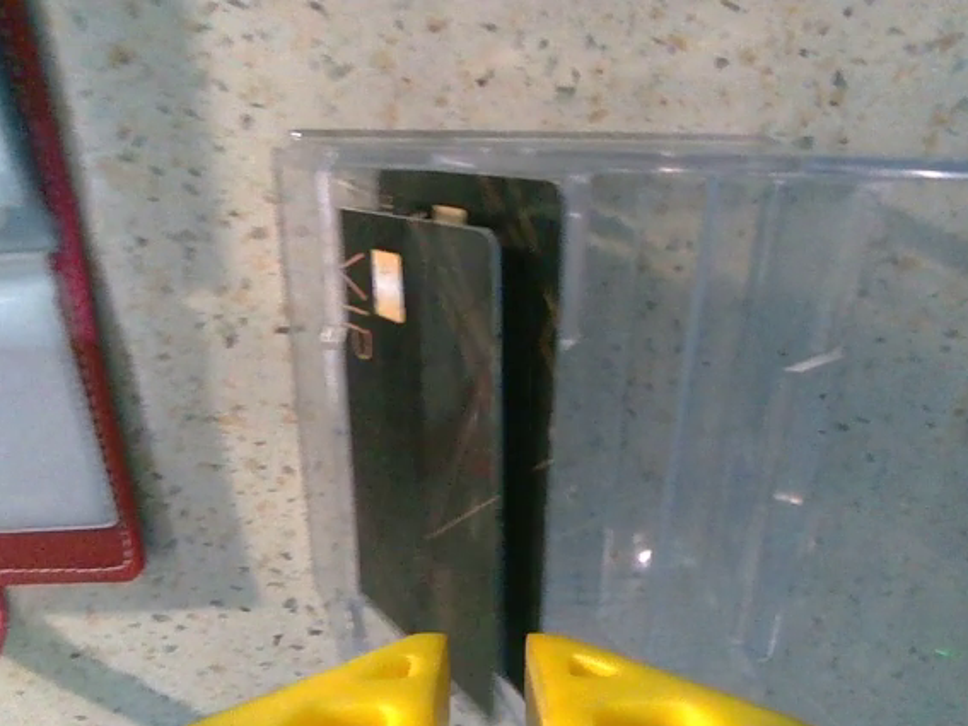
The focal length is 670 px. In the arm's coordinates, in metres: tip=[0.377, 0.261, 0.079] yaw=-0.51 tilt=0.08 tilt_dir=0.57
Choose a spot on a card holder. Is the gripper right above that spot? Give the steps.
Card holder: at (101, 429)
Where the gripper would land: (482, 590)
Gap right in the picture ≈ -0.081 m
Gap up in the picture ≈ 0.011 m
Picture right, in the arm's axes = (cos(yaw), sin(yaw)) = (cos(-0.51), sin(-0.51)) = (0.873, -0.488)
Picture up, in the arm's axes = (-sin(yaw), cos(yaw)) = (0.488, 0.873)
Move = gap right × picture right + gap up × picture up = -0.081 × (0.873, -0.488) + 0.011 × (0.488, 0.873) = (-0.065, 0.049) m
New position = tip + move = (0.377, 0.261) + (-0.065, 0.049) = (0.312, 0.310) m
Distance to move = √((-0.065)² + 0.049²) = 0.081 m
Lined up (within 0.02 m)? 0.081 ≥ 0.02, so no
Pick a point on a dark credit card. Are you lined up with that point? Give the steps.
Dark credit card: at (425, 444)
Where the gripper would land: (482, 590)
Gap right in the picture ≈ -0.008 m
Gap up in the picture ≈ 0.021 m
Picture right, in the arm's axes = (cos(yaw), sin(yaw)) = (cos(-0.51), sin(-0.51)) = (0.873, -0.488)
Picture up, in the arm's axes = (-sin(yaw), cos(yaw)) = (0.488, 0.873)
Move = gap right × picture right + gap up × picture up = -0.008 × (0.873, -0.488) + 0.021 × (0.488, 0.873) = (0.003, 0.022) m
New position = tip + move = (0.377, 0.261) + (0.003, 0.022) = (0.380, 0.283) m
Distance to move = √(0.003² + 0.022²) = 0.022 m
Lined up (within 0.02 m)? 0.022 ≥ 0.02, so no
